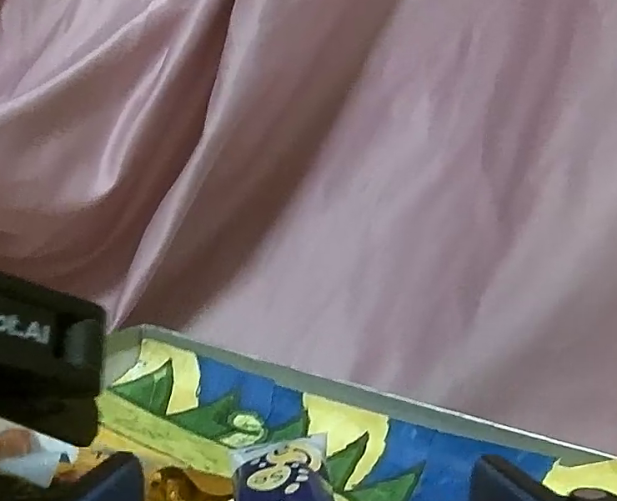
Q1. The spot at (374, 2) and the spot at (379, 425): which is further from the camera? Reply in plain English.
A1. The spot at (374, 2).

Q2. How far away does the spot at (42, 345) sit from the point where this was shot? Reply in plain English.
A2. It's roughly 13.0cm from the lens.

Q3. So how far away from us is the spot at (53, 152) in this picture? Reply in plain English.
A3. I'd say 37.4cm.

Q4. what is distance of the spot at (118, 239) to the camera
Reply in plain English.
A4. 42.8cm or so.

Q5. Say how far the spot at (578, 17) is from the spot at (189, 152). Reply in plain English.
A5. The distance is about 29.1cm.

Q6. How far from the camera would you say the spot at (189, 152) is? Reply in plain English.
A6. The camera is 42.2cm from the spot at (189, 152).

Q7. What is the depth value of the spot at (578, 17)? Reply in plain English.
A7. The camera is 38.5cm from the spot at (578, 17).

